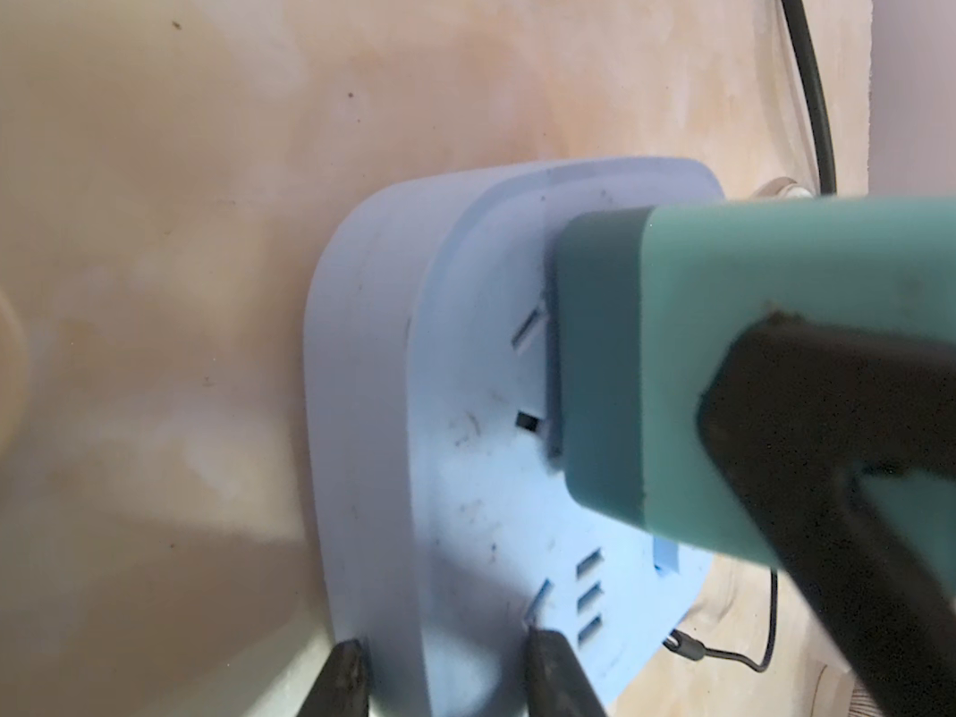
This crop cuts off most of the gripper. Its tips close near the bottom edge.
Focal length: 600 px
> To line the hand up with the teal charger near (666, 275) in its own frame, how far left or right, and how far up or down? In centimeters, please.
2.8 cm to the right and 6.1 cm up
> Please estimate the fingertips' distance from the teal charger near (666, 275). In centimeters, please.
Roughly 6.8 cm
